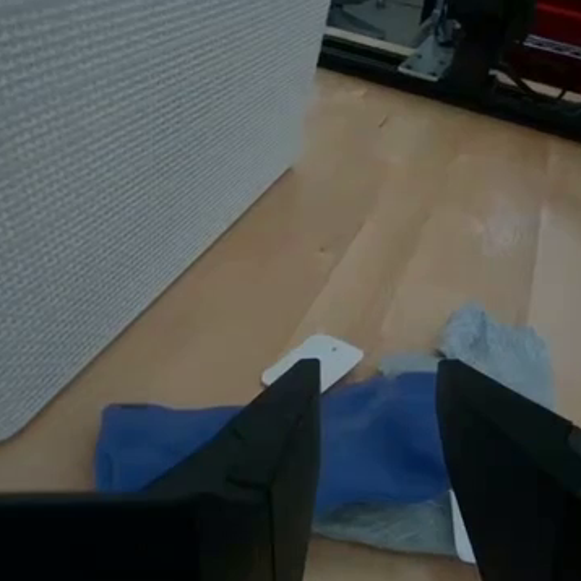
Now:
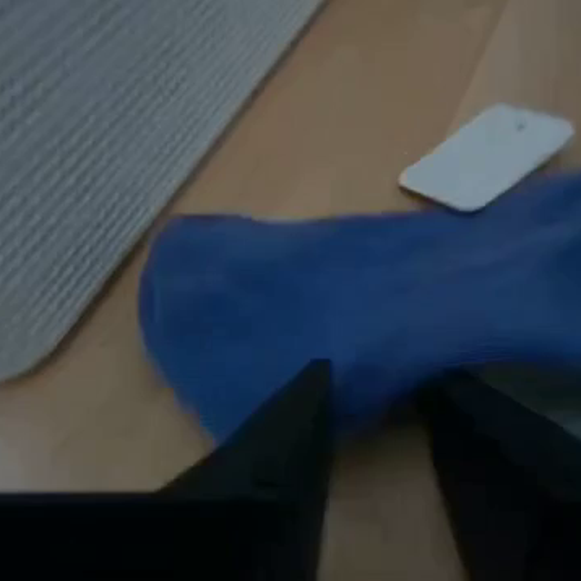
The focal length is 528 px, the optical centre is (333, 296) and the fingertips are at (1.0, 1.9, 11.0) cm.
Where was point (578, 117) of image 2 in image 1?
[366, 347]
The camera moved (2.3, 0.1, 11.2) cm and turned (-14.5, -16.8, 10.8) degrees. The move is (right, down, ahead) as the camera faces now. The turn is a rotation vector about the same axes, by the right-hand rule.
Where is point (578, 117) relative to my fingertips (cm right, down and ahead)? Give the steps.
In image 1: (366, 347)
Lens distortion: small
Corrected for the turn = (366, 347) rotated by (14.5, 16.8, -10.8) degrees = (527, 188)
Parallax in y = 188 − 117 = 71 px
Pixels from centre = 188 − 296 = -108 px
Depth = (focal length × move down − pixels from centre × move ahead) ÷ parallax = (528 × 0.1 − (-108) × 11.2) ÷ 71 = (52.8 − (-1209.6)) ÷ 71 = 1262.4 ÷ 71 = 17.8 cm
Right of the camera = (x − centre x) × depth ÷ focal length = (578 − 333) × 17.8 ÷ 528 = 8.3 cm
Down from the camera = (y − centre y) × depth ÷ focal length = (117 − 296) × 17.8 ÷ 528 = -6.0 cm
Offset = (right, down, depth) − fingertips = (8.3, -6.0, 17.8) − (1.0, 1.9, 11.0) = (7.3, -7.9, 6.8) cm
Between the fingers? no
